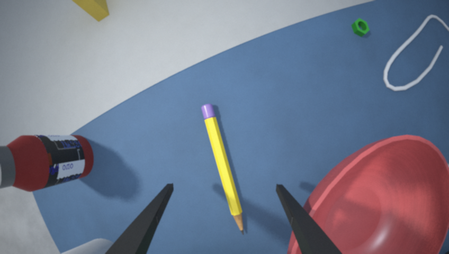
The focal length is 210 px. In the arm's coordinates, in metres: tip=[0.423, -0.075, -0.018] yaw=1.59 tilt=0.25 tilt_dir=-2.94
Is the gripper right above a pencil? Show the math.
Pencil: at (223, 164)
Going straight down, the gripper lands at: (226, 179)
Error right in the image ≈ -0.003 m
Error up in the image ≈ 0.013 m
Image right, in the arm's axes = (cos(yaw), sin(yaw)) = (cos(1.59), sin(1.59)) = (-0.019, 1.000)
Image up, in the arm's axes = (-sin(yaw), cos(yaw)) = (-1.000, -0.019)
Move = error right * image right + error up * image up = -0.003 * (-0.019, 1.000) + 0.013 * (-1.000, -0.019) = (-0.013, -0.003) m
Goal = tip + move = (0.423, -0.075) + (-0.013, -0.003) = (0.410, -0.078) m
Distance to move = sqrt((-0.013)^2 + (-0.003)^2) = 0.013 m
Lined up (within 0.02 m)? 0.013 < 0.02, so yes
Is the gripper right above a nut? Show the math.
Nut: at (362, 25)
Going straight down, the gripper lands at: (226, 179)
Error right in the image ≈ 0.140 m
Error up in the image ≈ 0.147 m
Image right, in the arm's axes = (cos(yaw), sin(yaw)) = (cos(1.59), sin(1.59)) = (-0.019, 1.000)
Image up, in the arm's axes = (-sin(yaw), cos(yaw)) = (-1.000, -0.019)
Move = error right * image right + error up * image up = 0.140 * (-0.019, 1.000) + 0.147 * (-1.000, -0.019) = (-0.150, 0.137) m
Goal = tip + move = (0.423, -0.075) + (-0.150, 0.137) = (0.273, 0.062) m
Distance to move = sqrt((-0.150)^2 + 0.137^2) = 0.203 m
Lined up (within 0.02 m)? 0.203 >= 0.02, so no
